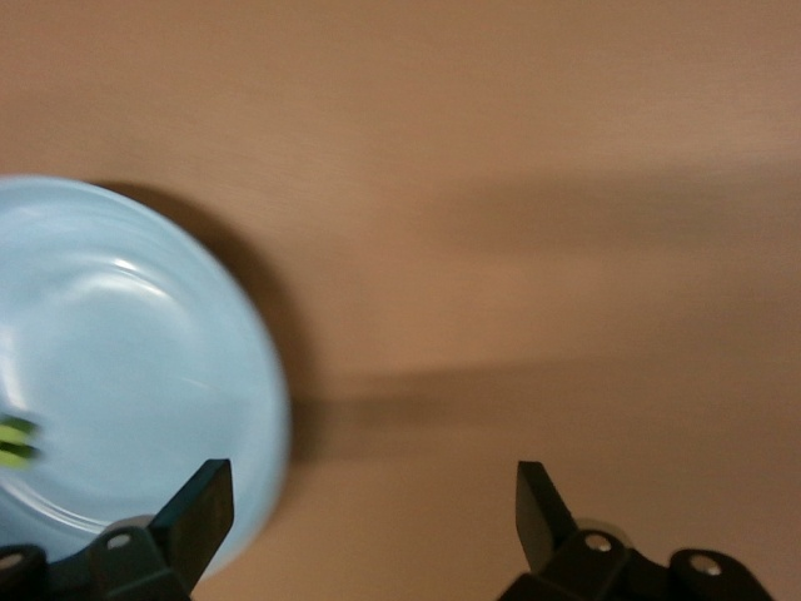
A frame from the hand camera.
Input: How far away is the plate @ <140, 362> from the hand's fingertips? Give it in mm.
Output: Close to 140 mm.
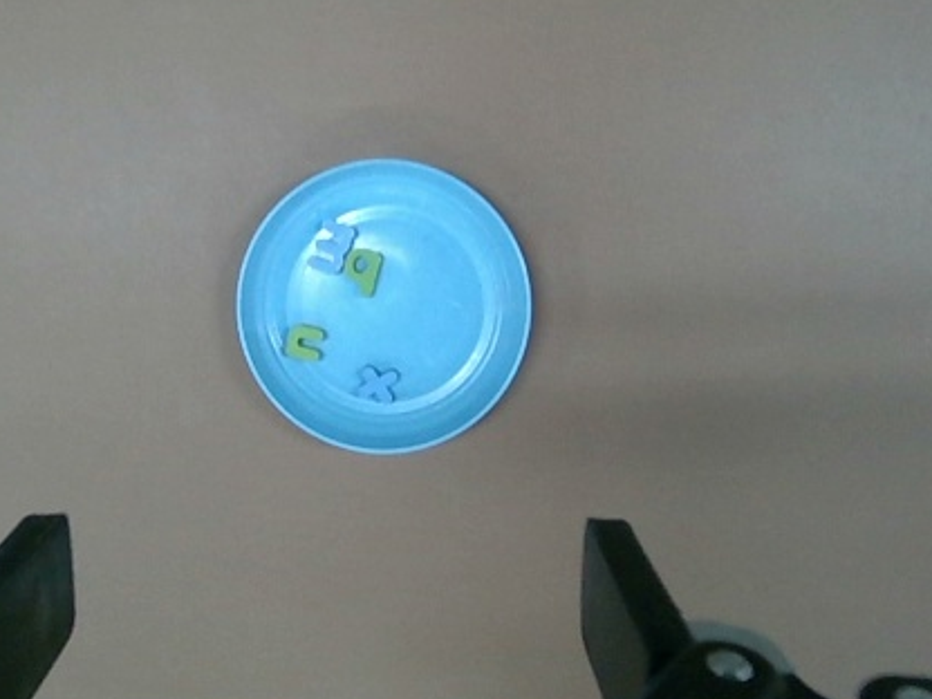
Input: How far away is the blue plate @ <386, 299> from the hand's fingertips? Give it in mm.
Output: Close to 446 mm.
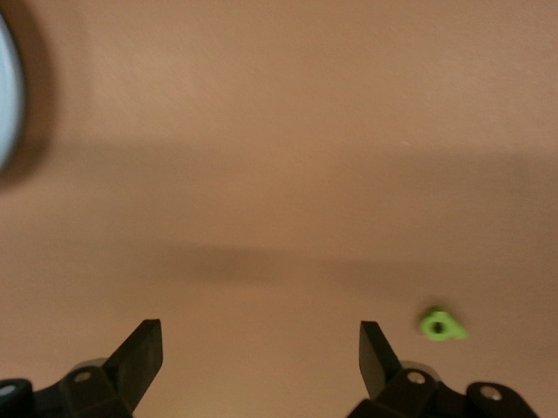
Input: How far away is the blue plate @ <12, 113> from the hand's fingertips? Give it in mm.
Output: Close to 239 mm.
